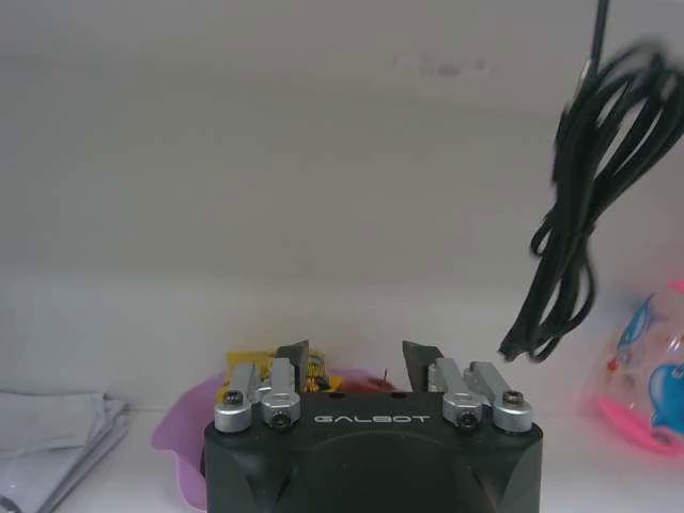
Input: From the camera, how far is point 340,276 (centimetres)? Tell me briefly.
Output: Point 340,276 is at a depth of 47.3 centimeters.
Input: Please tell me the depth of point 610,279 as seen from the camera. I need it in centimetres. Tell me briefly.
Output: Point 610,279 appears at a camera distance of 50.3 centimeters.
Input: Tell me how far it is between point 165,245 and point 563,392. I need it in centimetres. Tell me briefly.
Output: The Euclidean distance from point 165,245 to point 563,392 measures 51.0 centimeters.
Input: distance point 171,325 and point 263,159
I need it in centimetres. Tell me briefly.
Output: The estimated distance from point 263,159 to point 171,325 is 20.8 centimeters.
